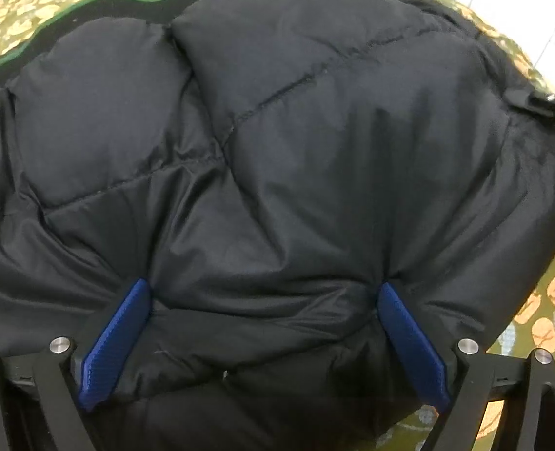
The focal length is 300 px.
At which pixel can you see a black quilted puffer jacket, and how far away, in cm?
[246,152], 10.3 cm

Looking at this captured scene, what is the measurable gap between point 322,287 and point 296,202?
30 millimetres

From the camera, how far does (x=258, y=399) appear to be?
8.9cm

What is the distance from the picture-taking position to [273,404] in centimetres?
8.9

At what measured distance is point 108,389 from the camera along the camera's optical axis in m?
0.066

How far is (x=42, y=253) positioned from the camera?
0.096 meters

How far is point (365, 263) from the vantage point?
0.102 metres

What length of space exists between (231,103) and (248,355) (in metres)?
0.090

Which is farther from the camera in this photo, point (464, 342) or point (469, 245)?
point (469, 245)

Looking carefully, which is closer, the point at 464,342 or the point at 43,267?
the point at 464,342

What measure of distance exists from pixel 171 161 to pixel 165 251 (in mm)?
34

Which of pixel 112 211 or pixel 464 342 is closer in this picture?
pixel 464 342

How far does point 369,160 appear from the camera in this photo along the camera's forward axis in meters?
0.099

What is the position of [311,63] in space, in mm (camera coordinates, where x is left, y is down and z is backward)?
(-14, -61, -102)

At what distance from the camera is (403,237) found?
10.3 cm

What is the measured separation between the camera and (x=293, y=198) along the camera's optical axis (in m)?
0.099

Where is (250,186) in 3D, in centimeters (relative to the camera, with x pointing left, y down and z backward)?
(0.9, -1.3, -10.3)

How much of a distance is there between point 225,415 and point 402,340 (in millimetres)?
62
